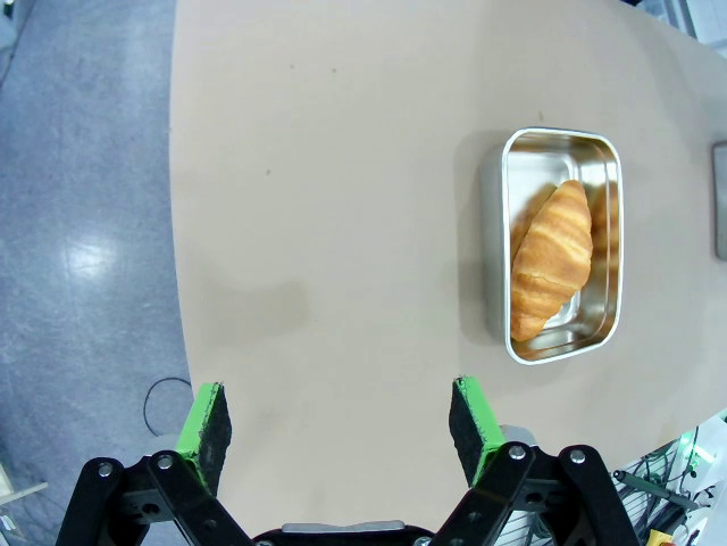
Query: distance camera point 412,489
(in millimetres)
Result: Close to 378 millimetres.
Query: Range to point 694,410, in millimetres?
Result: The camera is 465 millimetres from point 694,410.
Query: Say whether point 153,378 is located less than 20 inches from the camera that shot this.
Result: no
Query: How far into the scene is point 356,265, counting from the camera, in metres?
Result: 0.328 metres.
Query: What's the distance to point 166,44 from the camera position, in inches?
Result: 40.5 inches.
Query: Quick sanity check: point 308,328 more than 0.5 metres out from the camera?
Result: no
